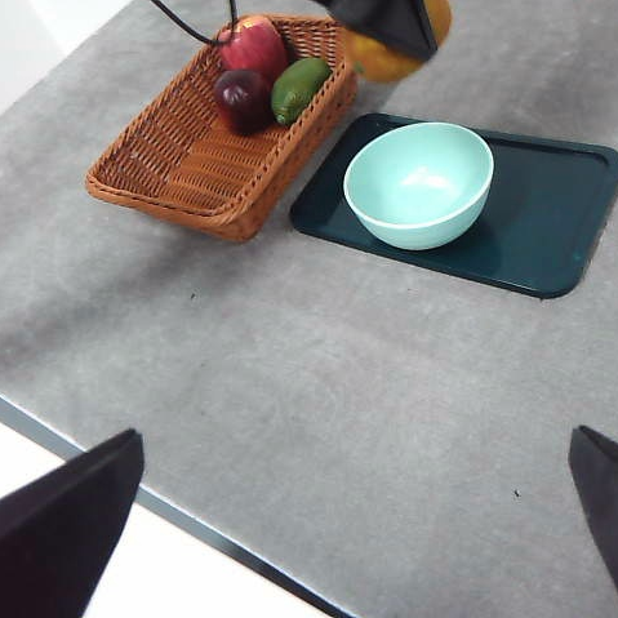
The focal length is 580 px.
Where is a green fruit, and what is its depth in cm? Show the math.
Position in the image: (298, 83)
Edge pixels: (274, 114), (320, 58)
Span in pixels = sqrt((320 - 274)^2 + (114 - 58)^2) = 72 px
True span: about 7.3 cm
Distance = focal length * true span / span in pixels = 580 * 7.3 / 72 = 58.8 cm
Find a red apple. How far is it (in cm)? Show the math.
Position in the image: (256, 47)
Edge pixels: (222, 62), (282, 42)
Span in pixels = sqrt((282 - 222)^2 + (62 - 42)^2) = 63 px
True span: about 6.8 cm
Distance = focal length * true span / span in pixels = 580 * 6.8 / 63 = 62.6 cm
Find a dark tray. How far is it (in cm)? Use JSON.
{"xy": [530, 243], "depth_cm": 46.9}
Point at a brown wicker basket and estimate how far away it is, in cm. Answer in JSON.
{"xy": [174, 165], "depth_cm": 62.2}
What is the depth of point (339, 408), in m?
0.427
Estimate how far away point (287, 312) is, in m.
0.489
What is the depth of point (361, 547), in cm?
36.8
